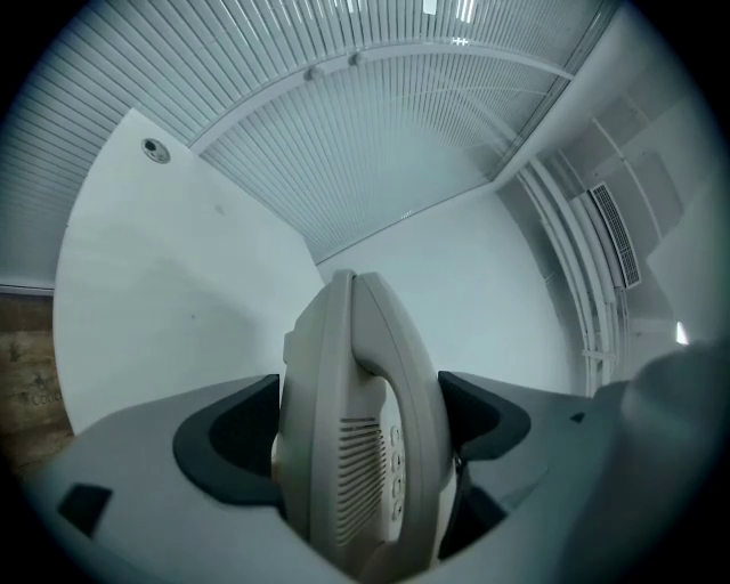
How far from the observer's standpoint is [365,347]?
0.096m

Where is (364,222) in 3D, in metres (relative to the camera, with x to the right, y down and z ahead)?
(-0.006, -0.444, 1.071)

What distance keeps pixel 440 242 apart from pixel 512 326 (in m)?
1.046

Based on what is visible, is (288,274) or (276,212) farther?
(276,212)

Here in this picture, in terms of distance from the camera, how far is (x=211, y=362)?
15.5 cm

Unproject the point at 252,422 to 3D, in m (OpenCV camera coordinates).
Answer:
(-0.058, 0.068, 0.067)

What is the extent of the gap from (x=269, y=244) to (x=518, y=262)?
6.393ft

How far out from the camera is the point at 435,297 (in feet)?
4.315

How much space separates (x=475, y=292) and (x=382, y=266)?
81.7 cm

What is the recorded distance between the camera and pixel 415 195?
3.321 feet

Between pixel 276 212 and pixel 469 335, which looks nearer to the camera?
pixel 276 212

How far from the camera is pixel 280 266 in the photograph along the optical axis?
1.524 feet

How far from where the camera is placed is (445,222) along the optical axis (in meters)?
1.302

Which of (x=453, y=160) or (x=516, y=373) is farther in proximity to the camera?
(x=516, y=373)

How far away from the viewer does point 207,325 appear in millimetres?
173

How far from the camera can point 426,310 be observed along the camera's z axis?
132.0cm

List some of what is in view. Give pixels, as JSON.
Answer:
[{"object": "telephone", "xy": [358, 434]}]

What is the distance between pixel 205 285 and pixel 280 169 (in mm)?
456
